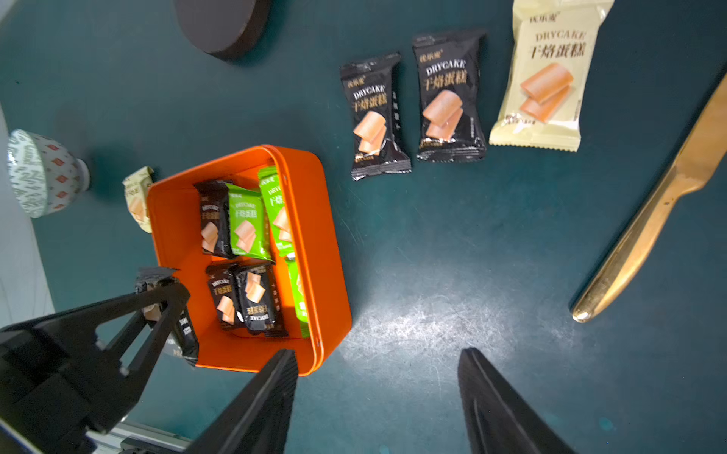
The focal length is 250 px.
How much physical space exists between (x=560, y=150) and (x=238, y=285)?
32.5cm

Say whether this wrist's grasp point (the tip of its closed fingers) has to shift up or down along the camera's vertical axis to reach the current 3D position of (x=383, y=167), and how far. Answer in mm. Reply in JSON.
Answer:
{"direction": "up", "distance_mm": 96}

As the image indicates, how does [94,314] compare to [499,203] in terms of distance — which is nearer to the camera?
[94,314]

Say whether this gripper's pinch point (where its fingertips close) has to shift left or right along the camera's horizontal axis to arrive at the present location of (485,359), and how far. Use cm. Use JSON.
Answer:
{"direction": "right", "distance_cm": 3.4}

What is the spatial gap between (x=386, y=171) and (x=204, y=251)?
9.36 inches

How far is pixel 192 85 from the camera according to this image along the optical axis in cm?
30.7

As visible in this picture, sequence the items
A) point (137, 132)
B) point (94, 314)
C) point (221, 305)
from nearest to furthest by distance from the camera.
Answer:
1. point (94, 314)
2. point (221, 305)
3. point (137, 132)

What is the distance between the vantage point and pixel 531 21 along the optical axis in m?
0.166

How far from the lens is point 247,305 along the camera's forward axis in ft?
0.947

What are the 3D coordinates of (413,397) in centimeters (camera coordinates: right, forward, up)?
(4.5, 24.5, -15.6)

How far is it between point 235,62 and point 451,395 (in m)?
0.383

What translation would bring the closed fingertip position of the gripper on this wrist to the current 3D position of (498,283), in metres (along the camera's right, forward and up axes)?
(0.100, 0.109, 0.007)

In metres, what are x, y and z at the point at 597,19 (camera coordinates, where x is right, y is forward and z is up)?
(0.140, 0.155, 0.116)

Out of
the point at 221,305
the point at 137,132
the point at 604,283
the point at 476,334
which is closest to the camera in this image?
the point at 604,283

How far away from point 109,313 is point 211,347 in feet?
0.541

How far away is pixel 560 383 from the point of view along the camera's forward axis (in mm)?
196

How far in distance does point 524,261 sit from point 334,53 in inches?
9.19

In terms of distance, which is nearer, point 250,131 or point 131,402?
point 131,402

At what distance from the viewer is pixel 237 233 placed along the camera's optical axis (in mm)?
282

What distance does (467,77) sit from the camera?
0.585ft

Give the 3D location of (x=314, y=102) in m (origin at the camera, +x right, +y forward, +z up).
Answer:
(-0.052, 0.248, 0.110)

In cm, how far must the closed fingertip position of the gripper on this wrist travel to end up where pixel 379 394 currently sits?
19.8

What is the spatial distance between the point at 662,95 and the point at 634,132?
23 millimetres

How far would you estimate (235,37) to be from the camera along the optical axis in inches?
9.87

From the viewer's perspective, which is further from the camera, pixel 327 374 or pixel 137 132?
pixel 137 132

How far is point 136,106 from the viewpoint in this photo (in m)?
0.351

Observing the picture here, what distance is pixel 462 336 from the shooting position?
0.219 m
